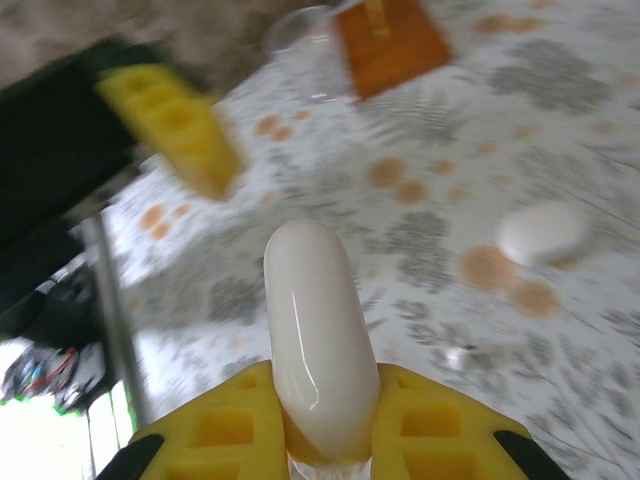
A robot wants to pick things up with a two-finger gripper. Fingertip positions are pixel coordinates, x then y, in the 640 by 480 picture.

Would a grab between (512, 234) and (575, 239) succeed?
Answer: No

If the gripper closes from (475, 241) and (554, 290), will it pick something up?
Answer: No

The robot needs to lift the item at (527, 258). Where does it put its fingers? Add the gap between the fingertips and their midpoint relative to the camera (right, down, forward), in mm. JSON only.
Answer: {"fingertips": [[524, 204], [558, 284]], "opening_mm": 74, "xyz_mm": [165, 1, 295]}

